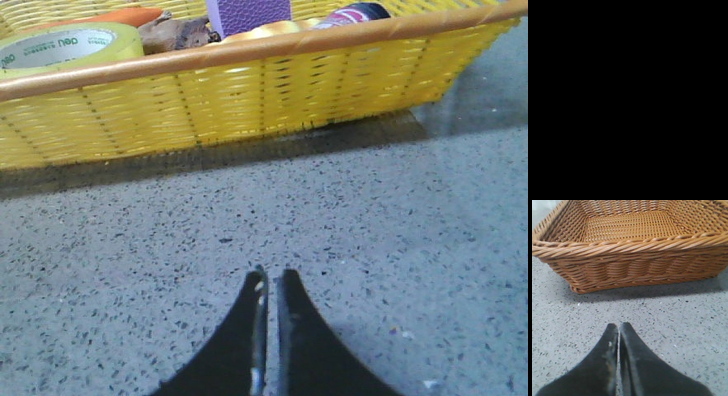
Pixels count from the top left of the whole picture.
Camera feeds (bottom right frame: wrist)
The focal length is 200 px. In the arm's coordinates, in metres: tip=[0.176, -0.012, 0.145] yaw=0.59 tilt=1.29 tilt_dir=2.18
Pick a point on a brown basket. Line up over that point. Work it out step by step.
Brown basket: pixel (641, 261)
Spot straight below the gripper: (618, 386)
Offset right in the image ≈ 0.024 m
Offset up in the image ≈ 0.099 m
Image right, in the arm's axes = (cos(yaw), sin(yaw)) = (cos(0.59), sin(0.59)) = (0.831, 0.556)
Image up, in the arm's axes = (-sin(yaw), cos(yaw)) = (-0.556, 0.831)
Move = offset right · image right + offset up · image up = 0.024 · (0.831, 0.556) + 0.099 · (-0.556, 0.831) = (-0.035, 0.096) m
Target = tip + move = (0.176, -0.012) + (-0.035, 0.096) = (0.141, 0.084) m
Distance to move = √((-0.035)² + 0.096²) = 0.102 m
Lined up to begin with (within 0.02 m)? 0.102 ≥ 0.02, so no
